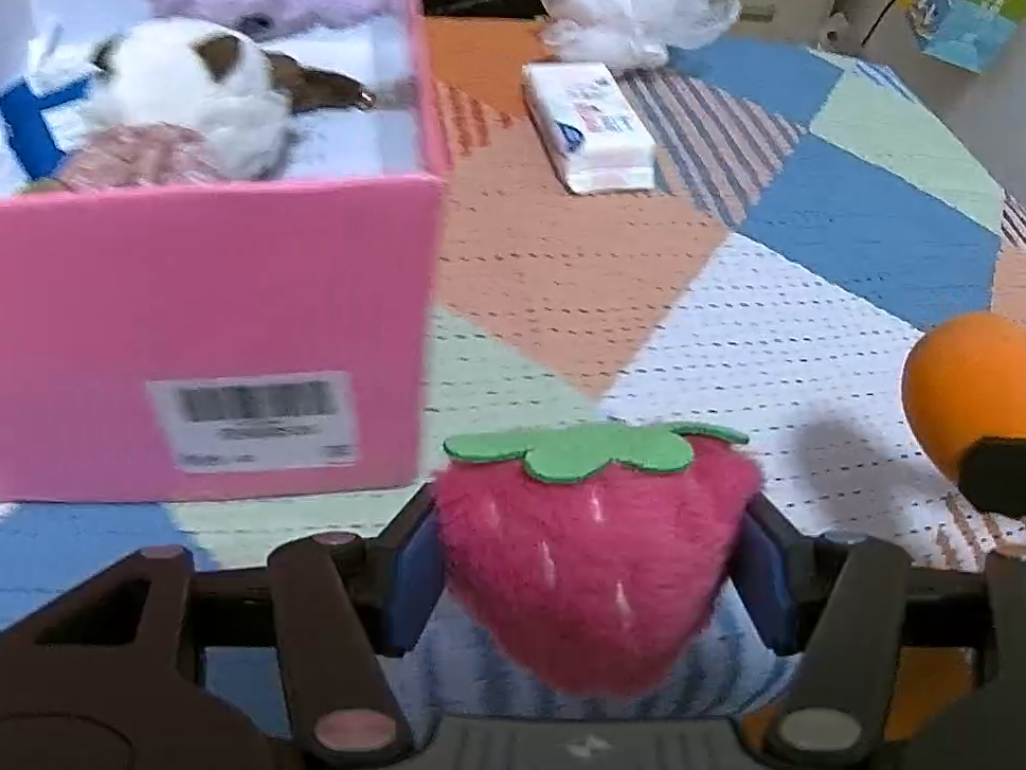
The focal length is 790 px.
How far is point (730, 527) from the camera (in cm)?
13.0
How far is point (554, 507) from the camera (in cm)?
13.2
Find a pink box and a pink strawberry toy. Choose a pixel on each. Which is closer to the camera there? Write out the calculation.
Pink box: pixel (34, 344), depth ~ 15.0 cm
Pink strawberry toy: pixel (587, 540), depth ~ 12.6 cm
Compare the depths: 12.6 < 15.0
Closer: pink strawberry toy
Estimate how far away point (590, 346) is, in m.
0.283
